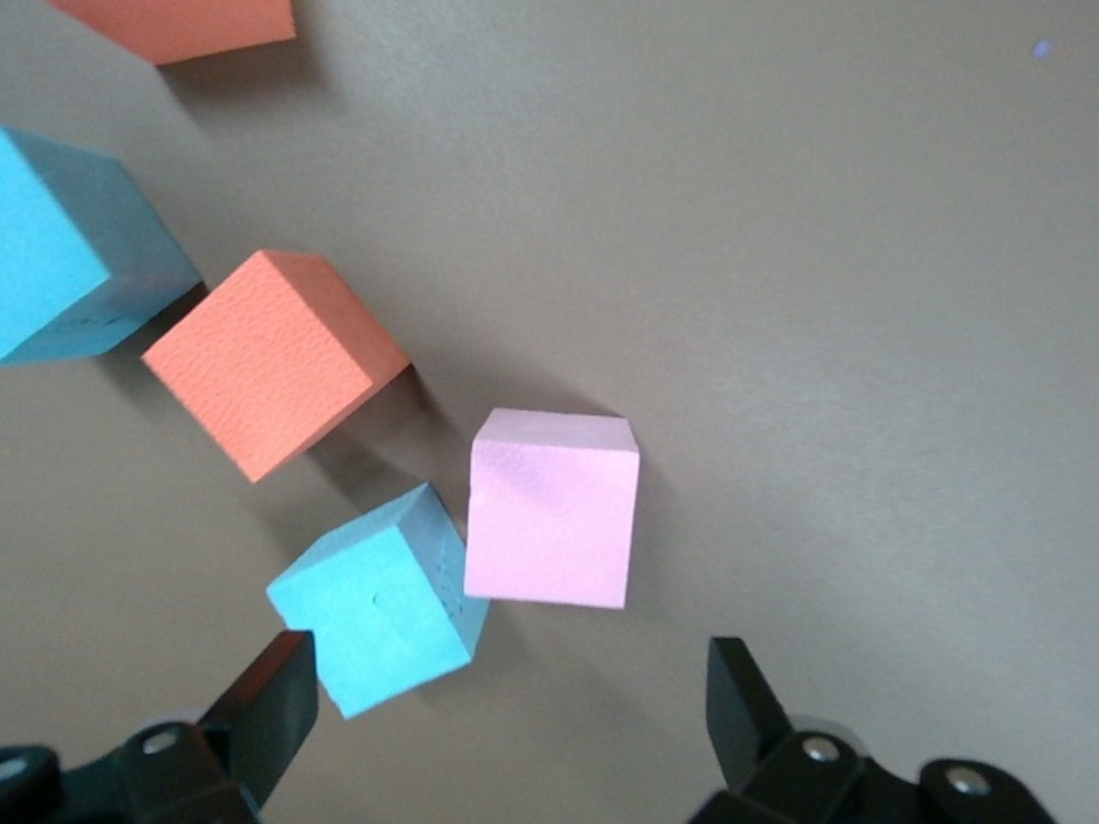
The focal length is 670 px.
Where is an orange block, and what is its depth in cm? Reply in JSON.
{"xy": [277, 361], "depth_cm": 23.3}
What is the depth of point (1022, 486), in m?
0.30
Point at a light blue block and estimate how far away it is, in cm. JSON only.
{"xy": [380, 598], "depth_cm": 25.2}
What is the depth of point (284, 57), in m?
0.27
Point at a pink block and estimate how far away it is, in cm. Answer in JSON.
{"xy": [555, 508], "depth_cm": 23.9}
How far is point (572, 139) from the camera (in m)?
0.28
